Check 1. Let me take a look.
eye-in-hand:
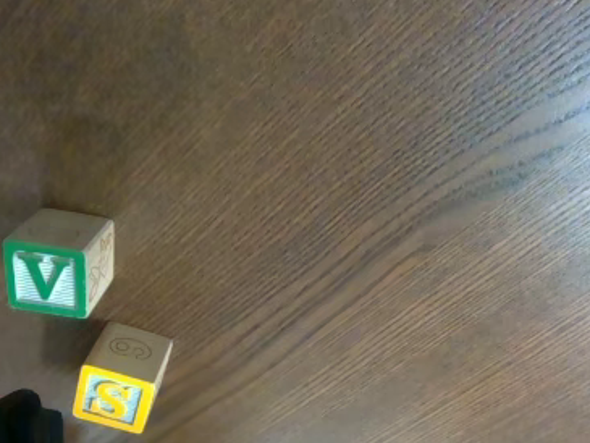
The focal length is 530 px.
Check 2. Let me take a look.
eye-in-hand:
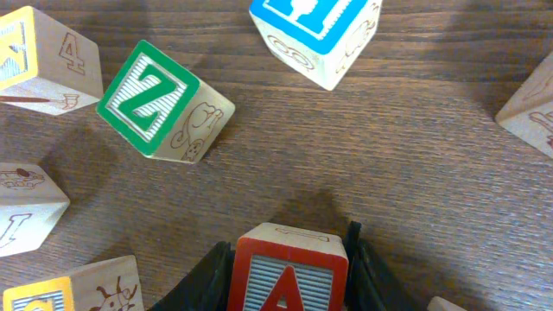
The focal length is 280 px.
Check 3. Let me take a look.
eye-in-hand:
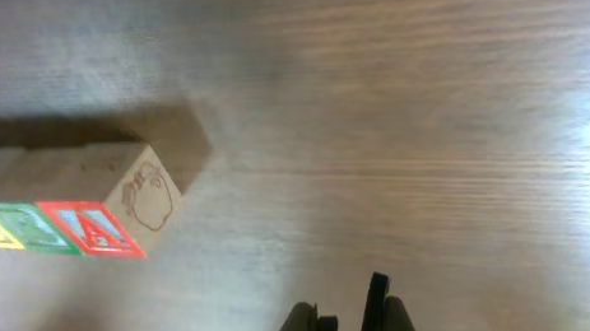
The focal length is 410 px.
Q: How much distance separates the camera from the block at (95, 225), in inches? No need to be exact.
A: About 6 inches.
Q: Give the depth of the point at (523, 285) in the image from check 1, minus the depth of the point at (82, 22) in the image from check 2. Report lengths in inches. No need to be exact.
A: 3 inches.
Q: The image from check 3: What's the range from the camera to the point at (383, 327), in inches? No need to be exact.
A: About 3 inches.
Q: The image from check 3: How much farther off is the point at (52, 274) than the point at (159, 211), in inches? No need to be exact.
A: About 4 inches.
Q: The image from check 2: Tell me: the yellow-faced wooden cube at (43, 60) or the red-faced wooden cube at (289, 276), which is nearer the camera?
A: The red-faced wooden cube.
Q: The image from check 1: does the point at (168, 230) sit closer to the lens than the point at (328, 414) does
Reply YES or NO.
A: YES.
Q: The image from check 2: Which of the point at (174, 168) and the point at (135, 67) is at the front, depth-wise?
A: The point at (135, 67).
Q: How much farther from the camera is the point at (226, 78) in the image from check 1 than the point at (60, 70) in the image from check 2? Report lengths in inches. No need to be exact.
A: 3 inches.
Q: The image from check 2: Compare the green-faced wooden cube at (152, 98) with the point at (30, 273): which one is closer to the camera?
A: The green-faced wooden cube at (152, 98).
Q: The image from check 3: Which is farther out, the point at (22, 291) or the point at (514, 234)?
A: The point at (22, 291).
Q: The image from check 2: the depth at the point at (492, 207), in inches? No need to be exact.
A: About 4 inches.
